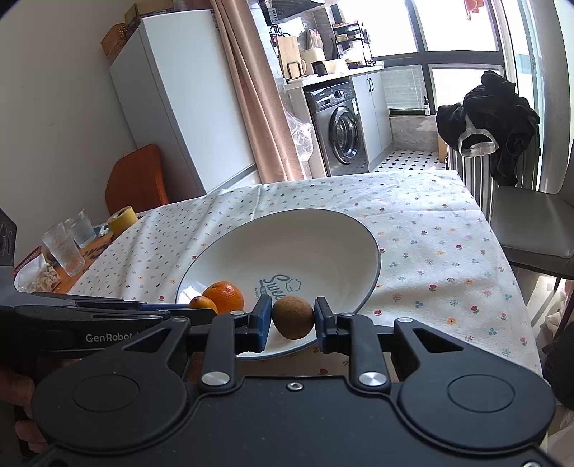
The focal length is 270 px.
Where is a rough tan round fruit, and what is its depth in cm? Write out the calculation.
Position in the image: (291, 313)
Edge pixels: (283, 297), (303, 337)
Apparent span = √((303 − 283)² + (337 − 297)²) = 45 px
Actual span ≈ 2.1 cm
Depth = focal length × actual span / apparent span = 270 × 2.1 / 45 = 12.6 cm
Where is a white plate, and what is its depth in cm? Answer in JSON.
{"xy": [305, 253], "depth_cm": 30.4}
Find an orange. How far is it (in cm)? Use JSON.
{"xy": [224, 294], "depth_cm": 23.8}
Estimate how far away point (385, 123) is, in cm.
237.1
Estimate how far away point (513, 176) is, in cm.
78.8
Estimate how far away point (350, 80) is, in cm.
180.0
